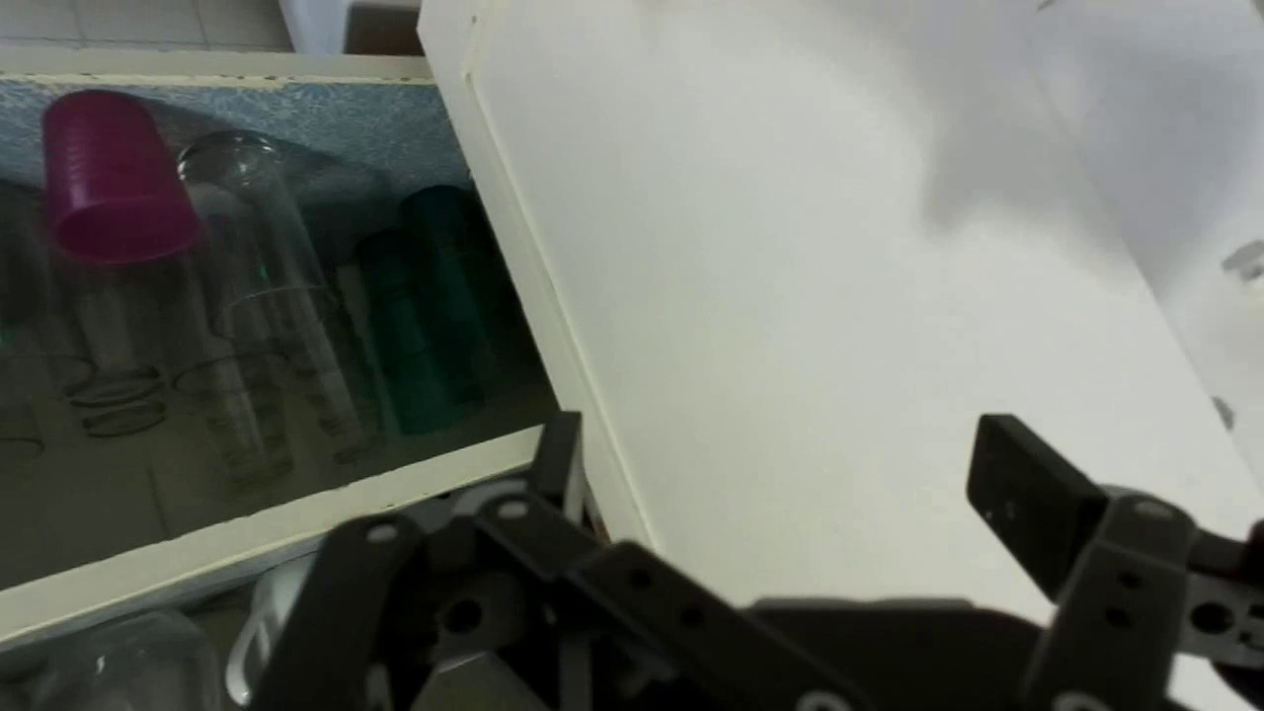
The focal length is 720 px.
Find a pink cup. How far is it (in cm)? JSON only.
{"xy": [118, 178], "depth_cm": 42.0}
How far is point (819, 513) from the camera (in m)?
0.349
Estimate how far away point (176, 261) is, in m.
0.552
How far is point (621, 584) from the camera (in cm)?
9.0
